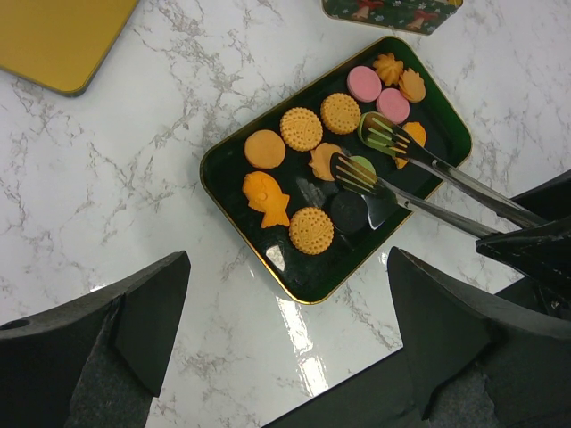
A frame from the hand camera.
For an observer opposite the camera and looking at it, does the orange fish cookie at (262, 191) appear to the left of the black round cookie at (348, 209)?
no
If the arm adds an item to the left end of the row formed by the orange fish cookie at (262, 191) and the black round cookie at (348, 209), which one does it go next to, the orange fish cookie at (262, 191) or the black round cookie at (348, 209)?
the orange fish cookie
